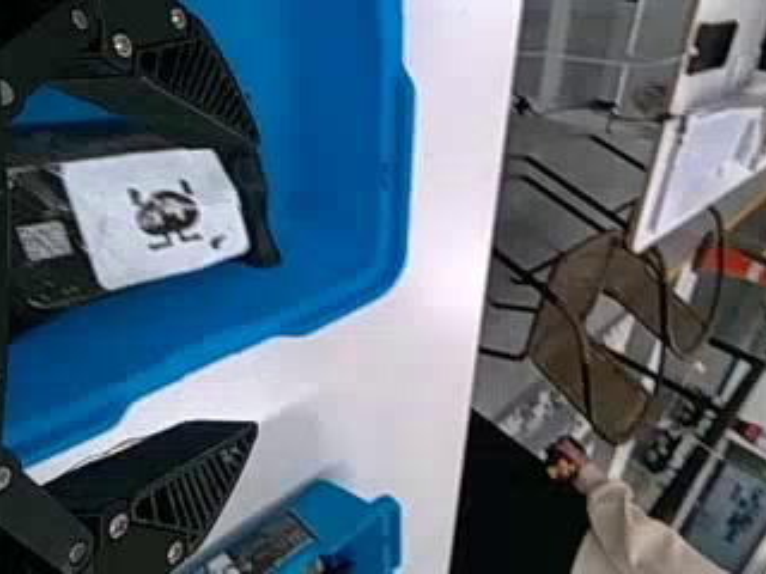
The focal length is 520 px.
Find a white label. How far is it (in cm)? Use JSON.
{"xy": [156, 199], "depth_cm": 22.2}
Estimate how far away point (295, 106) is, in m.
0.284
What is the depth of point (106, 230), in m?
0.212
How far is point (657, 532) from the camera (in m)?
1.027
